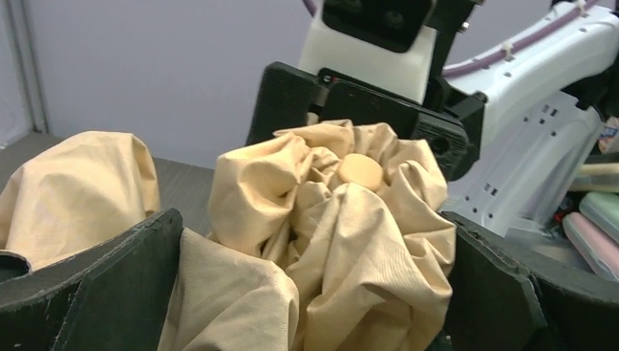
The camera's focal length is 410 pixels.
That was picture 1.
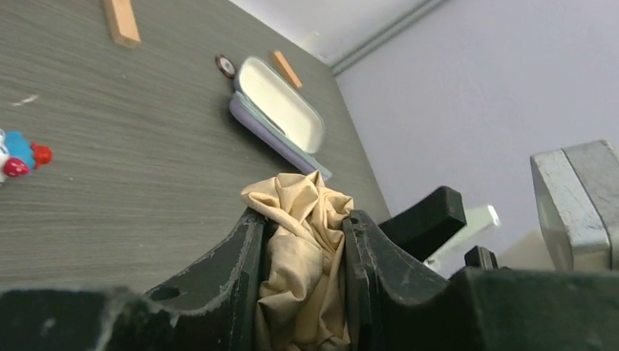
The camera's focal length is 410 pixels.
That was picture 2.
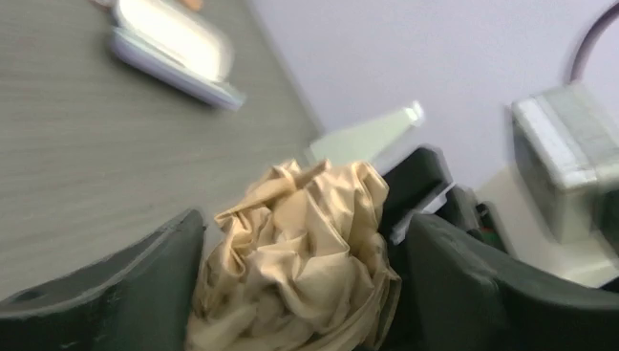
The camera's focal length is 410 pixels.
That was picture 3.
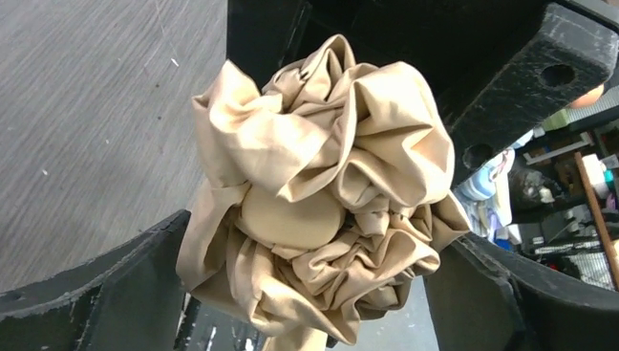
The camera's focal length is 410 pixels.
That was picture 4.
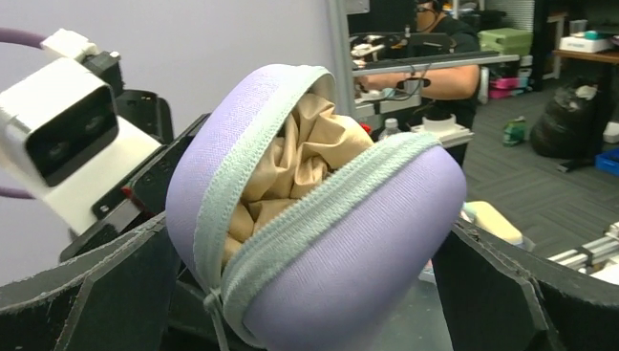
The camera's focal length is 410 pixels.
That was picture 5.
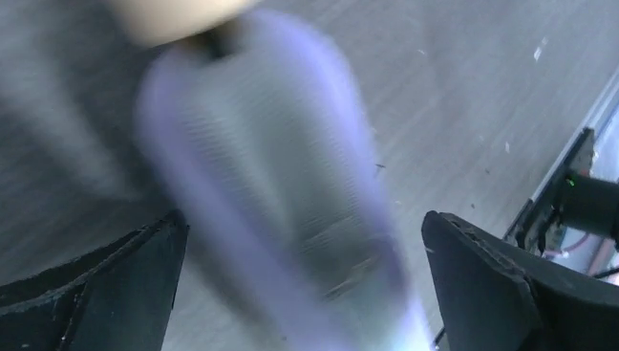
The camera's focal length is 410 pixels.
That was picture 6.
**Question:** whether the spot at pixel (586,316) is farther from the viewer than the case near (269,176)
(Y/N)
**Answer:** N

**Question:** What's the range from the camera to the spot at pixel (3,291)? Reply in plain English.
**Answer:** The camera is 0.081 m from the spot at pixel (3,291).

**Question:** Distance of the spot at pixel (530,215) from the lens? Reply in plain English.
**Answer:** 0.422 m, roughly.

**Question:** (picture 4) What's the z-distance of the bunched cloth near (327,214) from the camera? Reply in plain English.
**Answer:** Approximately 0.089 m.

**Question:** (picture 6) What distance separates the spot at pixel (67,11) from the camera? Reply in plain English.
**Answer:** Depth: 0.116 m.

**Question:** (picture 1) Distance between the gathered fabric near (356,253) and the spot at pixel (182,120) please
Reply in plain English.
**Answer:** I'd say 0.752 m.

